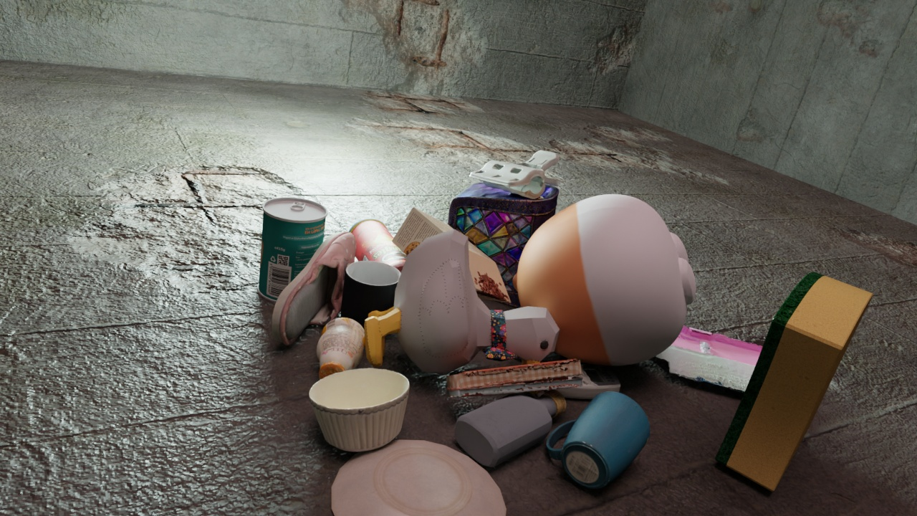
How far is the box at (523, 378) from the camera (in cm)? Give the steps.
Endpoints: (446, 386), (582, 372)
True size ≈ 17.9 cm
Apparent size = √((582 − 446)² + (386 − 372)²) = 137 px
Focal length ≈ 660 px
Distance from the camera = focal length × true size ÷ apparent size = 660 × 17.9 ÷ 137 = 86.2 cm
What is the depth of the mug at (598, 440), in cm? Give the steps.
Endpoints: (565, 474), (640, 406)
True size ≈ 12.3 cm
Apparent size = √((640 − 565)² + (474 − 406)²) = 101 px
Distance from the camera = focal length × true size ÷ apparent size = 660 × 12.3 ÷ 101 = 80.4 cm
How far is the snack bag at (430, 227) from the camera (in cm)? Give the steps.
Endpoints: (392, 238), (510, 299)
True size ≈ 21.6 cm
Apparent size = √((510 − 392)² + (299 − 238)²) = 133 px
Distance from the camera = focal length × true size ÷ apparent size = 660 × 21.6 ÷ 133 = 107.2 cm
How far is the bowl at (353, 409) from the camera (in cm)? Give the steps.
Endpoints: (308, 397), (408, 397)
True size ≈ 11.6 cm
Apparent size = 408 − 308 = 100 px
Distance from the camera = focal length × true size ÷ apparent size = 660 × 11.6 ÷ 100 = 76.6 cm
